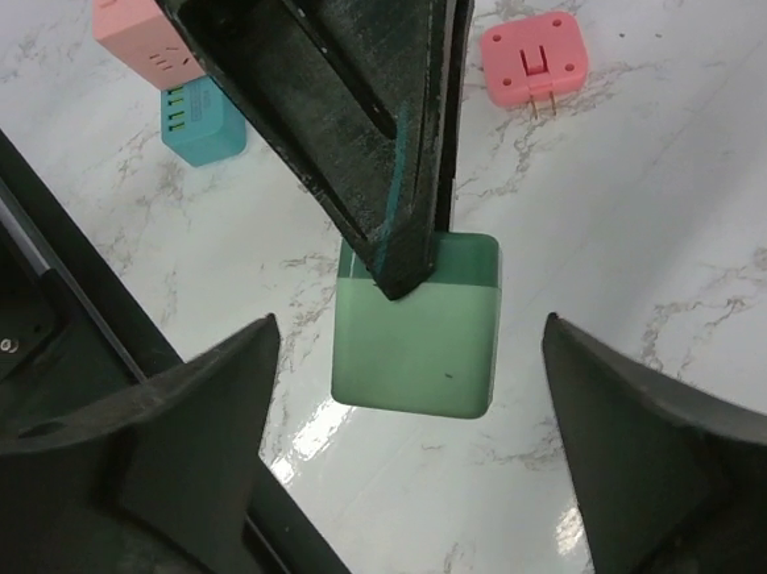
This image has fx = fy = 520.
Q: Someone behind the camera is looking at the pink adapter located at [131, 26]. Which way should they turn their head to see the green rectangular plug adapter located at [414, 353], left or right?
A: right
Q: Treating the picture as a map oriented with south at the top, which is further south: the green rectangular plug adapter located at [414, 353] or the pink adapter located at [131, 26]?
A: the pink adapter
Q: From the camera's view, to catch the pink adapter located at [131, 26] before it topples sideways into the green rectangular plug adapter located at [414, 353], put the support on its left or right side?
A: right
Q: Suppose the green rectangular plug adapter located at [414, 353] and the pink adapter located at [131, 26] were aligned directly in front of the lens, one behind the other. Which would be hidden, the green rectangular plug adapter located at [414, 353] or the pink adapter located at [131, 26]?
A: the pink adapter
